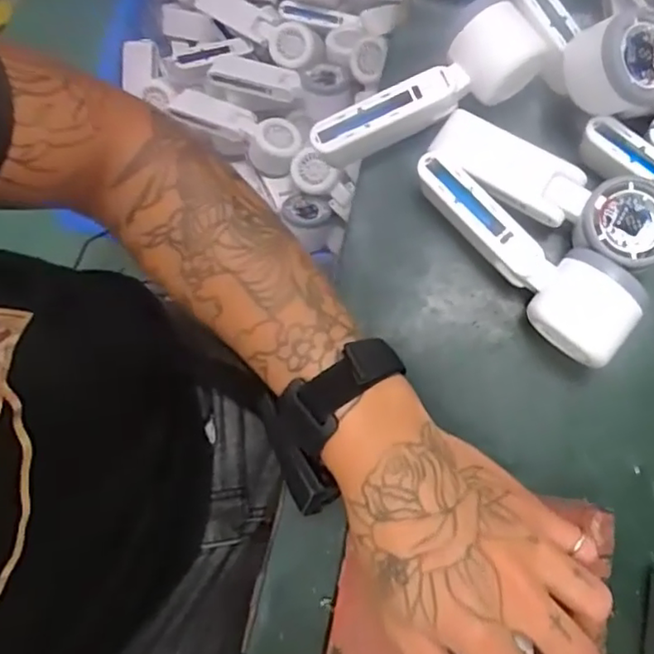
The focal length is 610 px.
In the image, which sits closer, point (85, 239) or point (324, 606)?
point (324, 606)

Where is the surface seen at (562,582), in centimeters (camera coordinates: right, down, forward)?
(11.4, 12.1, 29.7)

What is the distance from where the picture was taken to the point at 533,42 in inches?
13.86

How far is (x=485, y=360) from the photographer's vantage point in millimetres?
388

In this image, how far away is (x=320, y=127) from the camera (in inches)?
14.92

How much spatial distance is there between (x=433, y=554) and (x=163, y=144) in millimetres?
257

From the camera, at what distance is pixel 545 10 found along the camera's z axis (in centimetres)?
36.3

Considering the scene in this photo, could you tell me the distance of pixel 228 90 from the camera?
70.6 centimetres

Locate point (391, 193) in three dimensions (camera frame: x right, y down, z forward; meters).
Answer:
(0.044, -0.092, 0.401)

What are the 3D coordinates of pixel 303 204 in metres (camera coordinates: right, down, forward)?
(-0.026, -0.147, 0.719)

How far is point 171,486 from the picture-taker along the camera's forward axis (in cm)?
47.4

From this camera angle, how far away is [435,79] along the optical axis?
363mm

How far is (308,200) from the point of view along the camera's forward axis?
714 millimetres

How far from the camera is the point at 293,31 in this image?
0.686 metres

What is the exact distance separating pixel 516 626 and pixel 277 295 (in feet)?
0.641

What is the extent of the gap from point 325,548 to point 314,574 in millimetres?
15

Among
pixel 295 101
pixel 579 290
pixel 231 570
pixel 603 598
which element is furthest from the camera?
pixel 295 101

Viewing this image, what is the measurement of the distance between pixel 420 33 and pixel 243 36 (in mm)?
386

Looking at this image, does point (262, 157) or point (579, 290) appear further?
point (262, 157)

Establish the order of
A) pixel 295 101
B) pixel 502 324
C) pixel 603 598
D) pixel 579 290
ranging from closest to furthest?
pixel 603 598 → pixel 579 290 → pixel 502 324 → pixel 295 101

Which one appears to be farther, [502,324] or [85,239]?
[85,239]

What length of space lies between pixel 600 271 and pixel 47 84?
1.020 ft

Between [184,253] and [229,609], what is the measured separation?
0.337 metres
